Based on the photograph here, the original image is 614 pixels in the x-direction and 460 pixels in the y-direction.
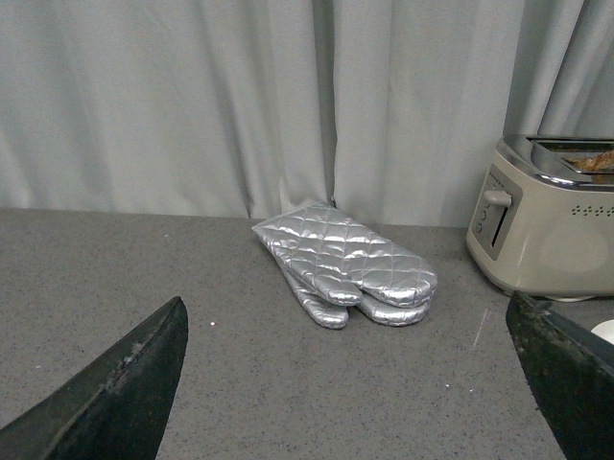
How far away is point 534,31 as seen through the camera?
0.524 m

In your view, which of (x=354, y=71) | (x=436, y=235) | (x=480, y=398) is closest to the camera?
(x=480, y=398)

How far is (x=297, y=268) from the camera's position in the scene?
0.515 metres

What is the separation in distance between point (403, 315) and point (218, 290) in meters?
0.249

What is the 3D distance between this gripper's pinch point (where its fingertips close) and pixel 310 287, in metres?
0.395

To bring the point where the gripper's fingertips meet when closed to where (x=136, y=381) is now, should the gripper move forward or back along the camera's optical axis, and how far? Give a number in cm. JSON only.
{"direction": "back", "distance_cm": 2.8}

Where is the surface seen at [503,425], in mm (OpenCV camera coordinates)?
(192, 185, 371)

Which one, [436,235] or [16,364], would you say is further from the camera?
[436,235]

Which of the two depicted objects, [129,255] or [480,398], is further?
[129,255]

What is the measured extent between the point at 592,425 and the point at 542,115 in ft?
2.064

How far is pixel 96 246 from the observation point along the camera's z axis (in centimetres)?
60.7

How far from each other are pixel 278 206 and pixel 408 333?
33.7 centimetres

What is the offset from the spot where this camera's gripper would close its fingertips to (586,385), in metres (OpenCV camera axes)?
(0.044, 0.011, -0.029)

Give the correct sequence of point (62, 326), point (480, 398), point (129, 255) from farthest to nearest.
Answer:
point (129, 255) > point (62, 326) > point (480, 398)

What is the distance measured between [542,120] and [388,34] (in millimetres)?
281

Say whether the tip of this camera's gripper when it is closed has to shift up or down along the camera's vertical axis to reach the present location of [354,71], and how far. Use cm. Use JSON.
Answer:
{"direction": "up", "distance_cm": 24.9}

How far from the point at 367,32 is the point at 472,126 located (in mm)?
211

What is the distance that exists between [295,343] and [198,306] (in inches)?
5.62

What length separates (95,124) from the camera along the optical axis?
0.612 meters

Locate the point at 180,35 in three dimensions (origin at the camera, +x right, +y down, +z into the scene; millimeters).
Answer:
(-176, -281, 533)

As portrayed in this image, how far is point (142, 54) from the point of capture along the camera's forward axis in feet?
1.809

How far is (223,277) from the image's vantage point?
0.554 metres

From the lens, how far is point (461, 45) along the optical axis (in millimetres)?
521

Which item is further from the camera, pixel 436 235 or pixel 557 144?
pixel 436 235

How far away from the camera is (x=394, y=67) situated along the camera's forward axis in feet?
1.799

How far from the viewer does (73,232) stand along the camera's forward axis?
0.641 meters

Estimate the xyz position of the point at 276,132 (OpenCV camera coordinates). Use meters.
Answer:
(-0.048, -0.165, 0.613)
